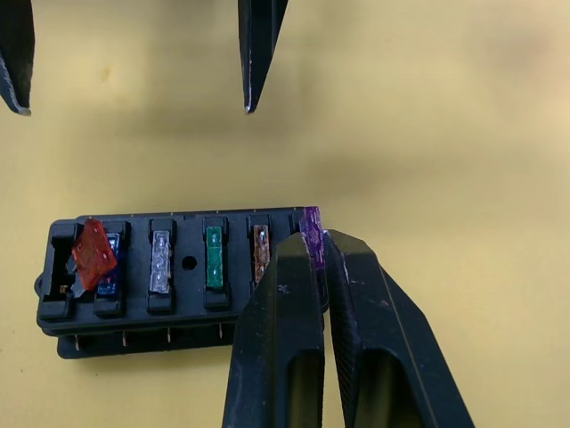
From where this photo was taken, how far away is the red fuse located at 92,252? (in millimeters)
about 102 millimeters

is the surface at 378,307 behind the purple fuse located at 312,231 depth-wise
no

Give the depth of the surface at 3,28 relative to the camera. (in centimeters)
about 10.2 centimeters

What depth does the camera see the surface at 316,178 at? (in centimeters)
about 16.2 centimeters

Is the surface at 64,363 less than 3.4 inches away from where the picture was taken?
no

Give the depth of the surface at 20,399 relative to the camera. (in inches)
about 4.6 inches

